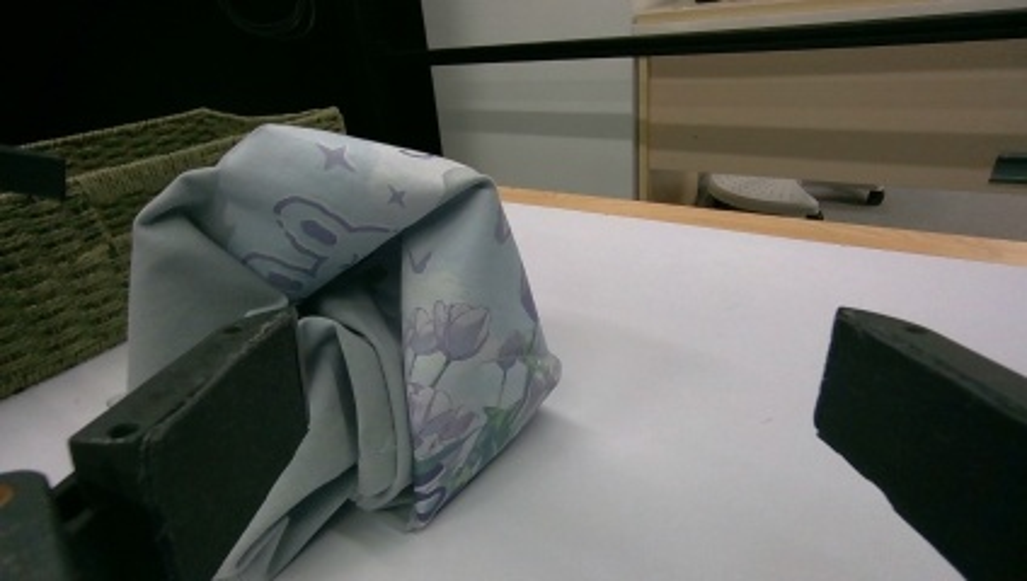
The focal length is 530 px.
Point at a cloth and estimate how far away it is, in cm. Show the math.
Location: (347, 226)
Edges: (255, 132), (393, 507)
Size in pixels = sqrt((393 - 255)^2 + (507 - 132)^2) = 400 px
Physical size ≈ 16.1 cm
Distance = focal length * physical size / size in pixels = 530 * 16.1 / 400 = 21.3 cm
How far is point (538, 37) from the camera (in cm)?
157.2
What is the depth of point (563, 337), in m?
0.33
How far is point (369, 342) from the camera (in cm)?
21.5
